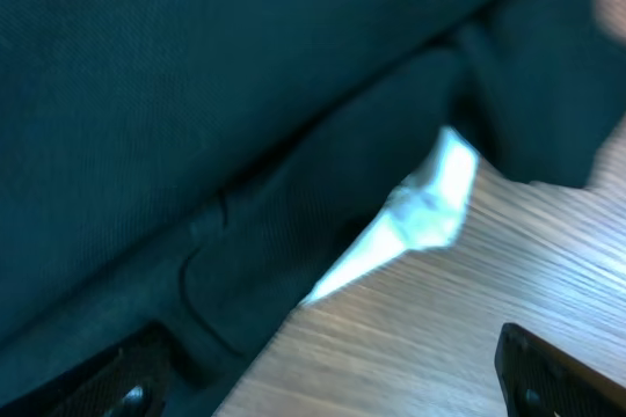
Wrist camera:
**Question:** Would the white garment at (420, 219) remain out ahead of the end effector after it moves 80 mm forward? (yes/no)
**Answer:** no

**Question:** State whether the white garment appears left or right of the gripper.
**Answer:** right

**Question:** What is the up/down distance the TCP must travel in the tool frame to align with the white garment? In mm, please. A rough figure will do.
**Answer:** up 11 mm

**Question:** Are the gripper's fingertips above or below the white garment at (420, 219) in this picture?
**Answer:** below

